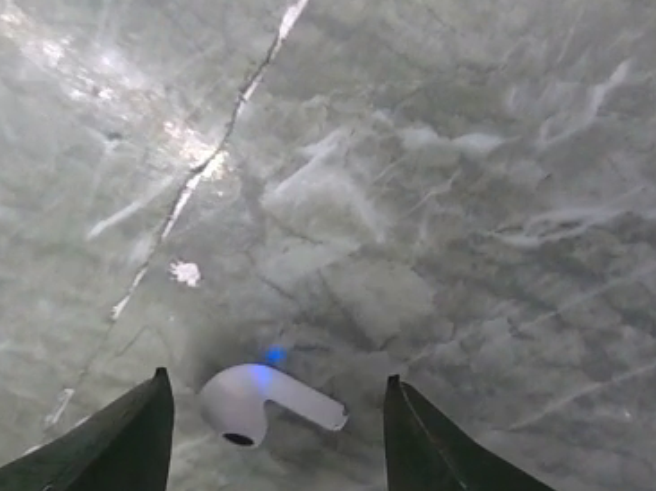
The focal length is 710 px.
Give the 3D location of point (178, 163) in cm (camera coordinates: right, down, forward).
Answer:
(-3.1, -1.6, 14.4)

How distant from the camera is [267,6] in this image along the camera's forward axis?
0.133 meters

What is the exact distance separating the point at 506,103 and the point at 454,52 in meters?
0.013

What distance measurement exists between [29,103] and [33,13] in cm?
1.7

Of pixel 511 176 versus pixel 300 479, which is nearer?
pixel 511 176

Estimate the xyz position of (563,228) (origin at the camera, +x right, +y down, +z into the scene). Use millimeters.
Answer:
(45, -3, 137)

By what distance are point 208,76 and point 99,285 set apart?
53 millimetres

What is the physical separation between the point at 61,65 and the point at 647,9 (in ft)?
0.356

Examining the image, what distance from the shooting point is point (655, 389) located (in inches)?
5.66

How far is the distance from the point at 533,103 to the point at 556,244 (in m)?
0.027

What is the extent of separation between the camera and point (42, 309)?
0.521 feet

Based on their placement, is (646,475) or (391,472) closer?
(391,472)

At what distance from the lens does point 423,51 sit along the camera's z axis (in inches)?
5.18

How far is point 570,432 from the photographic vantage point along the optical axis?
0.149 meters

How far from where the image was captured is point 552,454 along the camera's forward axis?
151 millimetres

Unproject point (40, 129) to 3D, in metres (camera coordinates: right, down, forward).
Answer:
(-0.060, -0.024, 0.146)

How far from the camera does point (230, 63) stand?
137 millimetres

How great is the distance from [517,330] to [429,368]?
2.0 centimetres

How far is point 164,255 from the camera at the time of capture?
15.1 cm

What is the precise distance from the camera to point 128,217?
5.87 inches

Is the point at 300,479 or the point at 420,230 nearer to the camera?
the point at 420,230
